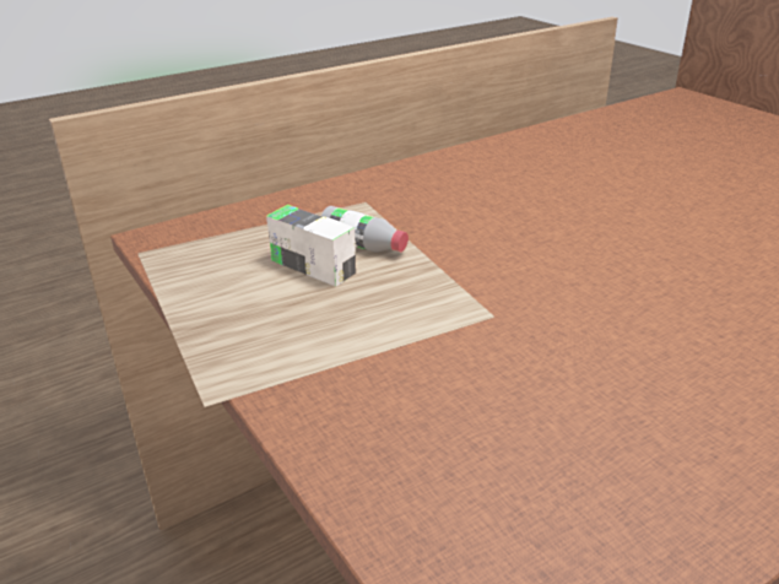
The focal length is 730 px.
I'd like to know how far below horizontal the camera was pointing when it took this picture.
About 32°.
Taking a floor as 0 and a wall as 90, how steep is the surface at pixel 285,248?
About 90°.
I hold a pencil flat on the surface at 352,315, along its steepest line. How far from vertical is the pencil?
About 90°.
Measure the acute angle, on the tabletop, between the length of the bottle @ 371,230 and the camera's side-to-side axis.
About 31°.
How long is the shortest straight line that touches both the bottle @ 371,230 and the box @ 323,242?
About 3.9 cm.
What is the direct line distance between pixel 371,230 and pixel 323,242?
About 10.3 cm.
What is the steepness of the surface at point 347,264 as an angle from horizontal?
About 90°.
